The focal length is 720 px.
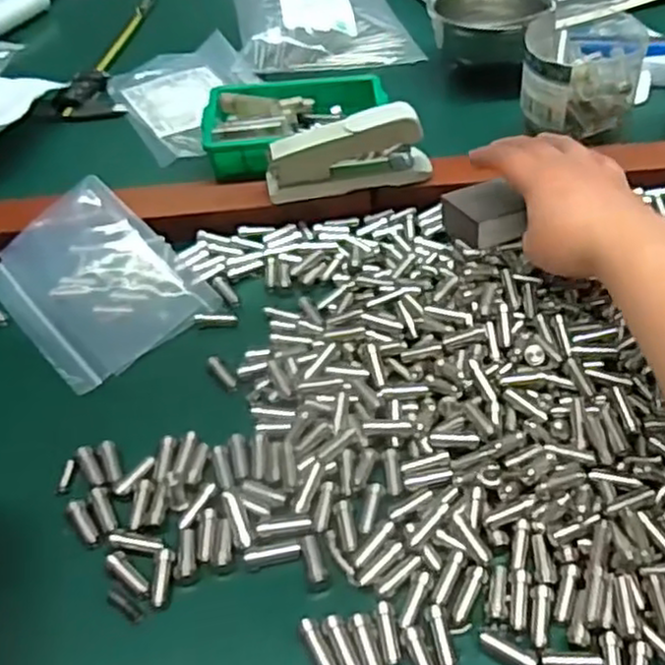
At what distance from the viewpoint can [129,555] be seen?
378 millimetres

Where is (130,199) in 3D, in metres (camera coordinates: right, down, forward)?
(-0.150, -0.101, 0.559)

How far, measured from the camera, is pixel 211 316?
491mm

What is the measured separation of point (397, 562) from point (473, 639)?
0.05 meters

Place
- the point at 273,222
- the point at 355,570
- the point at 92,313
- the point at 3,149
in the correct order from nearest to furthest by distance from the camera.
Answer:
1. the point at 355,570
2. the point at 92,313
3. the point at 273,222
4. the point at 3,149

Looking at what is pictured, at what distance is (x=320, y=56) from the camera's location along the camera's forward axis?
0.75 m

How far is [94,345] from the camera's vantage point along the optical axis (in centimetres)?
48.4

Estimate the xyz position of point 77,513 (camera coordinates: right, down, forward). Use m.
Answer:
(-0.131, 0.094, 0.397)

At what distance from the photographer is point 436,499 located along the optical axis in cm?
37.8

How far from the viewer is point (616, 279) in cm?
35.3

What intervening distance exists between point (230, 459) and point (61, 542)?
9.2 centimetres

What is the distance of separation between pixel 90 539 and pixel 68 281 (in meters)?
0.21

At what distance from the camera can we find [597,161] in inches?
17.48

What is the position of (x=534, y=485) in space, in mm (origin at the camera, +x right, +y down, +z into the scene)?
(105, 79, 365)

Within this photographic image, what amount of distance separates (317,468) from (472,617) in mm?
109

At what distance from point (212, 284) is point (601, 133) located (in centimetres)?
35.9

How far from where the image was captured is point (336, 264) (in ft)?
1.69

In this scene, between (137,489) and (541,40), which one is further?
(541,40)

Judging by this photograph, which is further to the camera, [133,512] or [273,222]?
[273,222]

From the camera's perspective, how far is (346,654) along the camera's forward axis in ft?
1.08

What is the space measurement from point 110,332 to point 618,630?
350mm

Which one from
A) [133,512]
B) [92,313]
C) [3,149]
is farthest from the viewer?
[3,149]

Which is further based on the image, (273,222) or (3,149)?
(3,149)
